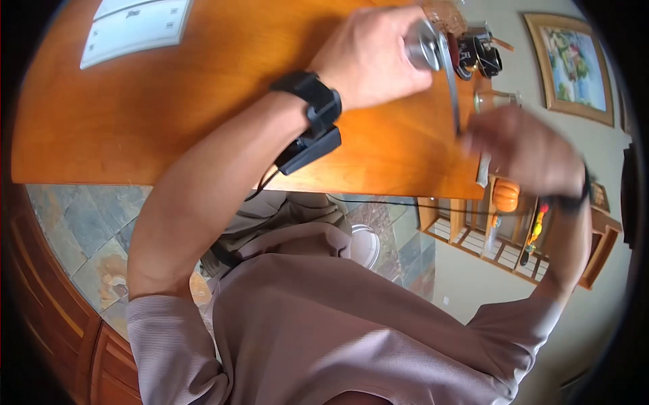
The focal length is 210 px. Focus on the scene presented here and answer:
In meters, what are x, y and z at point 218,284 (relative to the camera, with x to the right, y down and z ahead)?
(-0.184, 0.162, 0.325)

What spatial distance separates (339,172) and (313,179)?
0.122 feet

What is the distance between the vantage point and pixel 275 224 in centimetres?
38.3

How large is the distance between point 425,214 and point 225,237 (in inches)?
62.91

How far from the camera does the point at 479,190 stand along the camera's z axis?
0.517 metres

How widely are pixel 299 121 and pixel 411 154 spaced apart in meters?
0.234

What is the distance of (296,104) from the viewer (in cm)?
14.2

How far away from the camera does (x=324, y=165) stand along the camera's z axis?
246 millimetres

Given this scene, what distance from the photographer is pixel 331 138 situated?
199 mm

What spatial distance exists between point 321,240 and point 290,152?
261 millimetres

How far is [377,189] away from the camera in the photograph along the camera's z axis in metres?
0.296

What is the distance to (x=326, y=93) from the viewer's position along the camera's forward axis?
0.144 m

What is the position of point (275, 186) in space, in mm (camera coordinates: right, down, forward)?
(-48, -11, 223)

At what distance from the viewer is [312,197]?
0.455 m

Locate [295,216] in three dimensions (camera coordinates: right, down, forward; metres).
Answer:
(-0.047, 0.040, 0.412)

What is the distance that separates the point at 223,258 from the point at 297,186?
20.9cm

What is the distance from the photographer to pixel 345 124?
0.246m
